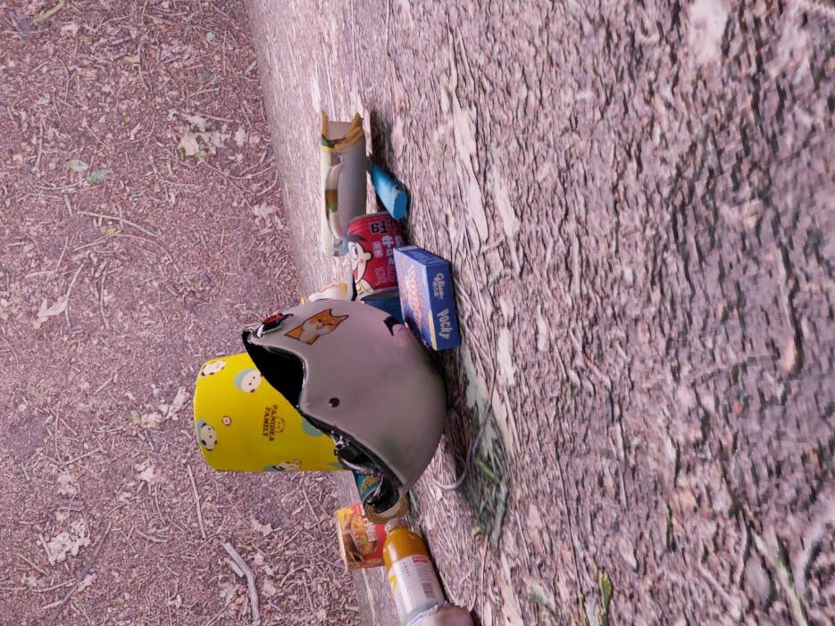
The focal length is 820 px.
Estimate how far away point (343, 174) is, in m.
0.991
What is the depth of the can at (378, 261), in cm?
96.0
